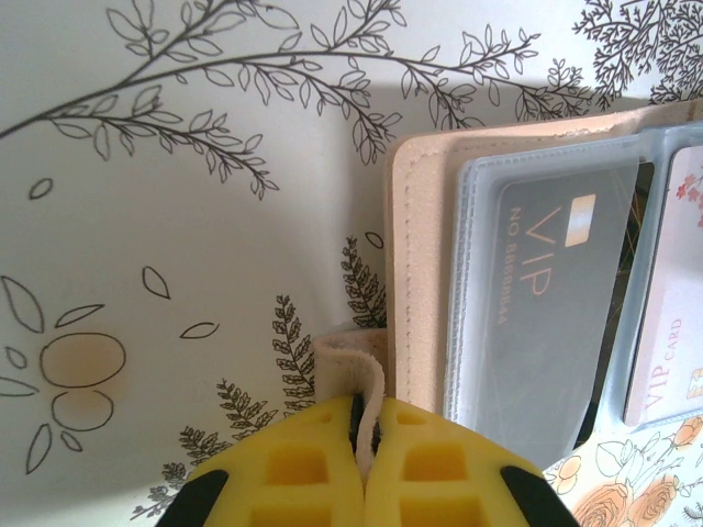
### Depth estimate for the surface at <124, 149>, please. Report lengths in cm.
6.7 cm

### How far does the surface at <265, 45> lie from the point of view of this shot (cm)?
7.1 cm

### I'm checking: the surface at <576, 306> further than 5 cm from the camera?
Yes

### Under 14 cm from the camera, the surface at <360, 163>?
Yes

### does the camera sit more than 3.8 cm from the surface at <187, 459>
Yes

